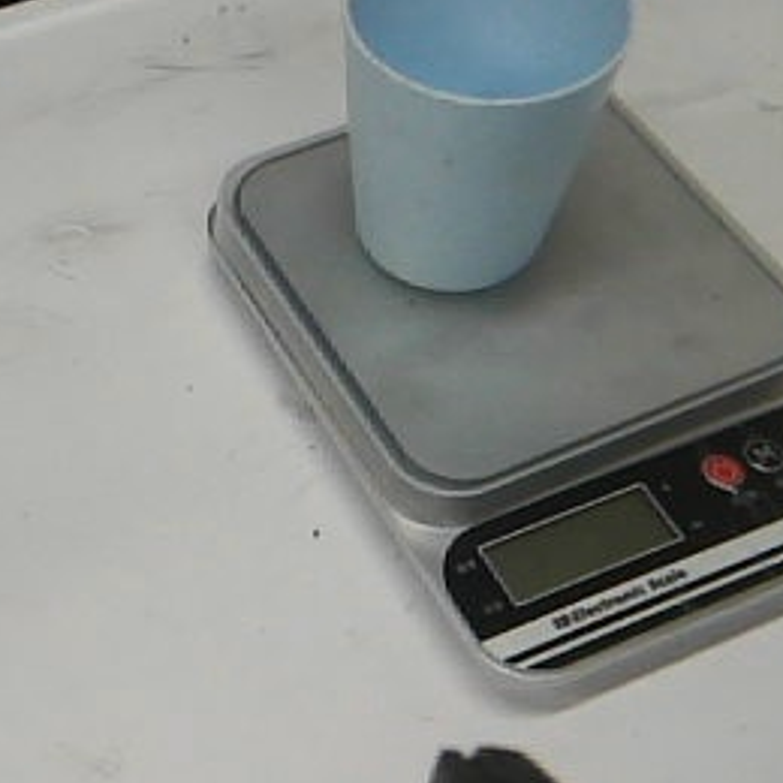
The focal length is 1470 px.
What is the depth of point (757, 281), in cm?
44.7
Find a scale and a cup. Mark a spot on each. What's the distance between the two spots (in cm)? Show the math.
Scale: pixel (609, 447), depth ≈ 41.8 cm
Cup: pixel (483, 25), depth ≈ 42.3 cm
Difference in the image plane ≈ 12.5 cm
Depth difference = 42.3 - 41.8 = 0.5 cm
Straight-line distance = √(difference in the image plane² + depth difference²) = √(12.5² + 0.5²) = 12.5 cm
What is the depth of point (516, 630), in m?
0.396
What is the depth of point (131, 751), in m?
0.399
